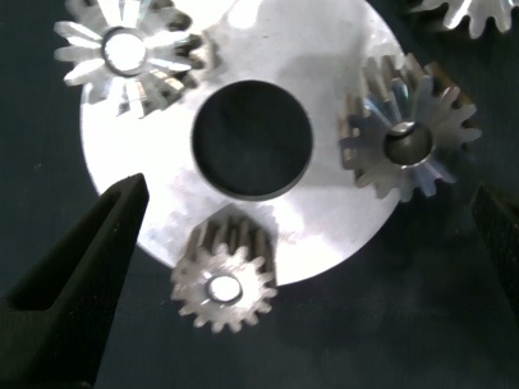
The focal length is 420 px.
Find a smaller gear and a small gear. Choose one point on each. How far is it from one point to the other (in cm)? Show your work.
Smaller gear: pixel (405, 128), depth ≈ 12.7 cm
Small gear: pixel (132, 44), depth ≈ 13.1 cm
Offset in the image plane ≈ 9.0 cm
Depth offset = 13.1 − 12.7 = 0.4 cm
Distance = √(offset in the image plane² + depth offset²) = √(9.0² + 0.4²) = 9.0 cm
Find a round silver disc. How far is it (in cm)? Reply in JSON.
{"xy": [294, 32], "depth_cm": 15.6}
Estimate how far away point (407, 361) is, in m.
0.227
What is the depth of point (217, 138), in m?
0.176
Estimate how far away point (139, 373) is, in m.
0.224
